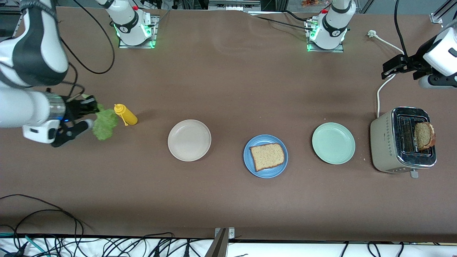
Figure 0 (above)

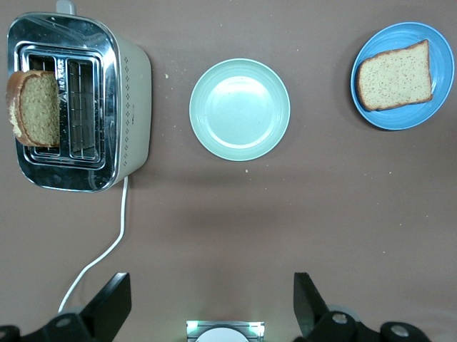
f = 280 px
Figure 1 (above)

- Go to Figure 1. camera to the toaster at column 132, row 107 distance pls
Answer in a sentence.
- The camera is 444 millimetres from the toaster at column 132, row 107.
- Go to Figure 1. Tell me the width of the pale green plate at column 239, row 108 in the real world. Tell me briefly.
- Something like 200 millimetres.
